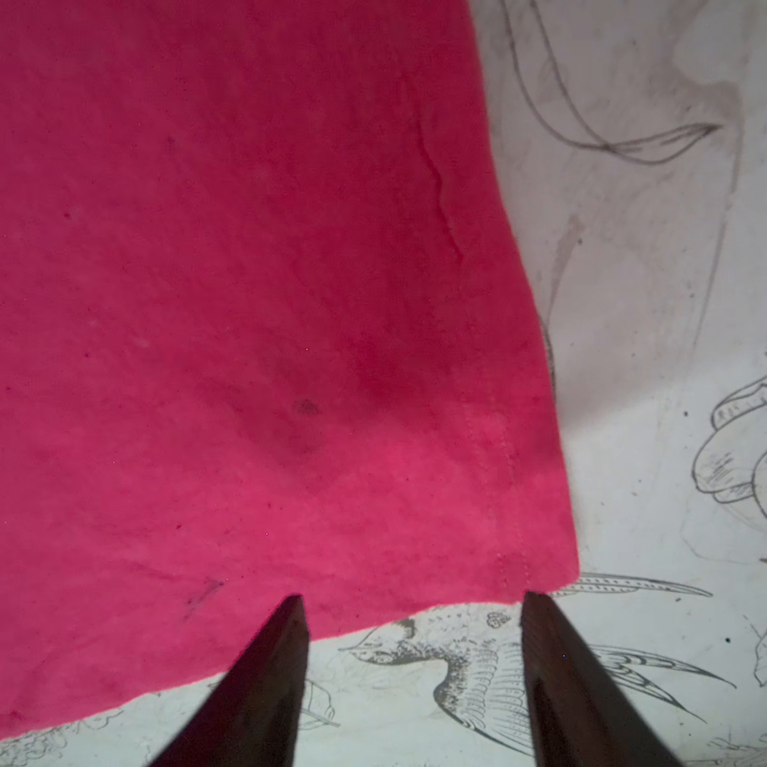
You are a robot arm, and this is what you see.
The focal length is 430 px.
the crimson cloth seen at (x=183, y=374) L/R of the gripper: left
the crimson cloth seen at (x=183, y=374) approach depth from the fingertips (cm): 2.8
Tool tip up/down in camera frame to the crimson cloth seen at (x=183, y=374): up
